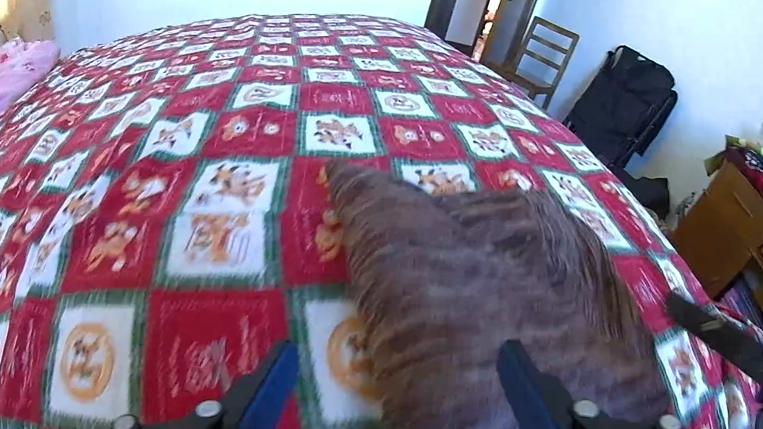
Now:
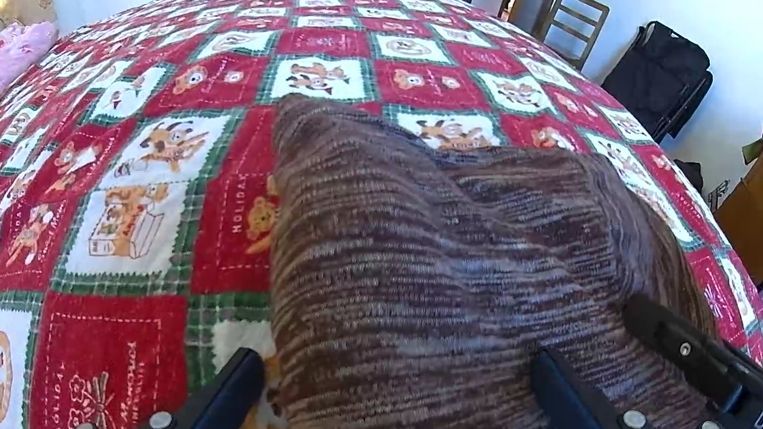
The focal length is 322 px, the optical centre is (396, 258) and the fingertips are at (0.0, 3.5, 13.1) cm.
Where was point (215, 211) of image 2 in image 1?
[290, 234]
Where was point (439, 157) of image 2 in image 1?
[436, 200]
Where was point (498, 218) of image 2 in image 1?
[475, 237]
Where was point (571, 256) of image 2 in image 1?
[519, 255]
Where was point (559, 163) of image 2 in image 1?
[513, 200]
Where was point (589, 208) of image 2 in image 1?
[530, 227]
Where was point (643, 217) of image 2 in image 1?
[576, 231]
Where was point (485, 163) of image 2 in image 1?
[464, 202]
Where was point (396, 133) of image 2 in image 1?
[410, 187]
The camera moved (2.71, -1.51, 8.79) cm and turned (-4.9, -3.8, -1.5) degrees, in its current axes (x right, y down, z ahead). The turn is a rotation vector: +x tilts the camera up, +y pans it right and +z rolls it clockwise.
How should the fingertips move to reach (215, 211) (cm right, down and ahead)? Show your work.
Same point in image 1: (290, 234)
Lens distortion: too large to triangulate
Estimated depth ≈ 13.8 cm
Right of the camera ≈ -8.8 cm
Down from the camera ≈ -2.3 cm
Offset = (right, down, depth) − fingertips = (-8.8, -2.3, 13.8) − (0.0, 3.5, 13.1) = (-8.8, -5.8, 0.7) cm
If I closed now, would that point be between the fingertips? no
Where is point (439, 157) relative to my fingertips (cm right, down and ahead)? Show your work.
Same point in image 1: (436, 200)
Lens distortion: small
With the camera's turn undone = (436, 200) rotated by (4.9, 3.8, 1.5) degrees = (461, 172)
Parallax in x = 461 − 439 = 22 px
Pixels from centre = 461 − 396 = 65 px
Depth = (focal length × move right − pixels from centre × move ahead) ÷ parallax = (322 × 2.71 − 65 × 8.79) ÷ 22 = (872.62 − 571.35) ÷ 22 = 301.27 ÷ 22 = 13.7 cm
Right of the camera ≈ 1.9 cm
Down from the camera ≈ -4.5 cm
Offset = (right, down, depth) − fingertips = (1.9, -4.5, 13.7) − (0.0, 3.5, 13.1) = (1.9, -8.0, 0.6) cm
If I closed now, would that point be between the fingertips? no
